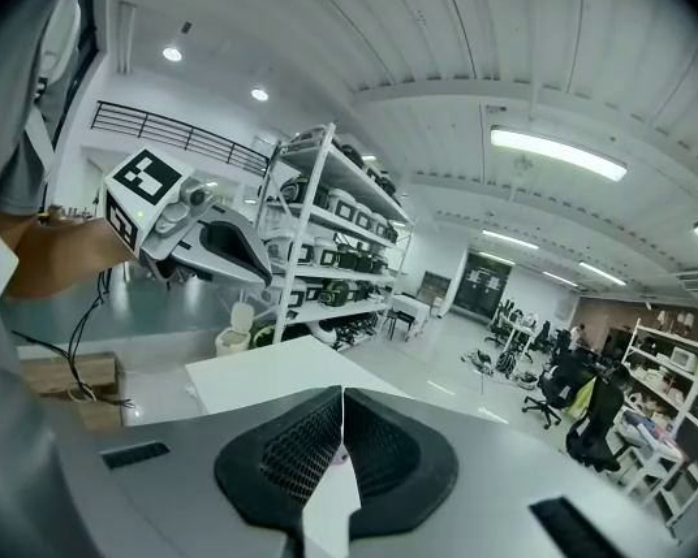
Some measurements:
> Is the camera closer to point (348, 276) than to point (240, 255)?
No
> Estimate depth: point (212, 319). (in m) Reply in plain English.
Estimated at 1.80 m.
> What is the distance between the camera and point (479, 206)? (in m) Reply in plain English.
Roughly 3.63 m from the viewpoint.
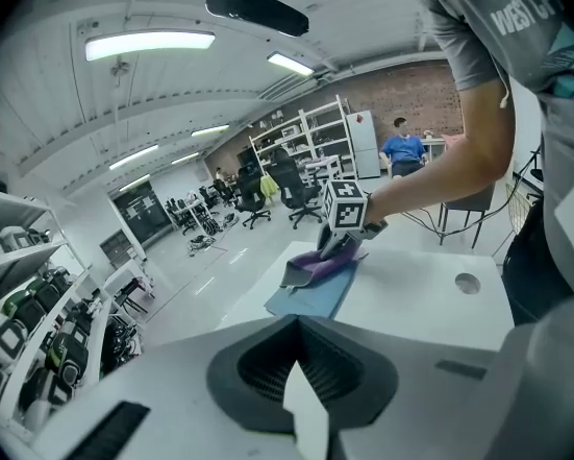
> Is the camera closer to point (291, 221) than to point (231, 139)?
Yes
> Estimate depth: point (289, 144). (in m) Reply in plain English.
Estimated at 4.30 m.
> What is the distance between the camera and point (155, 298)? (in m) Reply in plain English.
Roughly 1.98 m from the viewpoint.
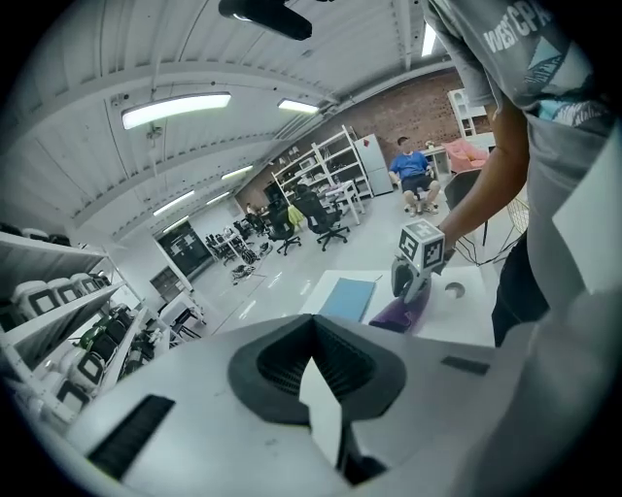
> Is the camera closer to point (357, 172) than to point (423, 152)?
No
> Estimate depth: point (271, 210). (in m) Reply in plain English.
Estimated at 2.86 m.
> What is the distance between the camera and point (189, 313)? (in m) Reply in plain English.
Roughly 2.03 m from the viewpoint.
